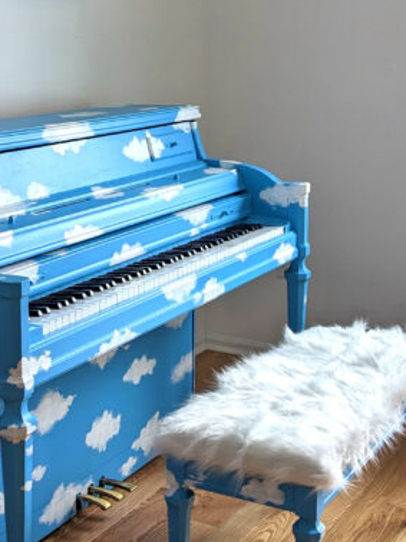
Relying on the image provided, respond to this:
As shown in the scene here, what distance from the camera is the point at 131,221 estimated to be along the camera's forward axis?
2.59 meters

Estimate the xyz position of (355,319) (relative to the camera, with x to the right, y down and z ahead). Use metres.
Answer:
(0.57, 0.18, 4.01)

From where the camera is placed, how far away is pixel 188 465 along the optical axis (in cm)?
219

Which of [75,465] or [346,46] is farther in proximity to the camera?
[346,46]

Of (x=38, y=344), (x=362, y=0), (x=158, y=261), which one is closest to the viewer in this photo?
(x=38, y=344)

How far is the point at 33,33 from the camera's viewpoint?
309 centimetres

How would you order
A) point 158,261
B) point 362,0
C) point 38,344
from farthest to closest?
point 362,0 > point 158,261 > point 38,344

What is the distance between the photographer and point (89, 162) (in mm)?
2712

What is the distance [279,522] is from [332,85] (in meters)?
1.73

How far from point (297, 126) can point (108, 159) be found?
1381 mm

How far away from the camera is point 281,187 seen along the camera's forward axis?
10.5ft

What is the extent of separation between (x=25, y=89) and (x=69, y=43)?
0.88 ft

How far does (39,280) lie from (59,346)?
15 cm

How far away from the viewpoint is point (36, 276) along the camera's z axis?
7.12ft

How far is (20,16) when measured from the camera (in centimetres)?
302

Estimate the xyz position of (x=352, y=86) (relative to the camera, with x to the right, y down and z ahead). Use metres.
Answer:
(0.55, -0.68, 3.87)

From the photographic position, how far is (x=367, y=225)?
12.9ft

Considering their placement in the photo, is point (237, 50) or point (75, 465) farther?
point (237, 50)

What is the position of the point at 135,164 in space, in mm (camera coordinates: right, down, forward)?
(-189, -299, 2914)

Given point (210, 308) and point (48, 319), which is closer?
point (48, 319)

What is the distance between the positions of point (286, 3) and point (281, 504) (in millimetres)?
2346

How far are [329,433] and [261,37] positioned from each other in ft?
7.31

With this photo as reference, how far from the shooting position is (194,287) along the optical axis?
104 inches
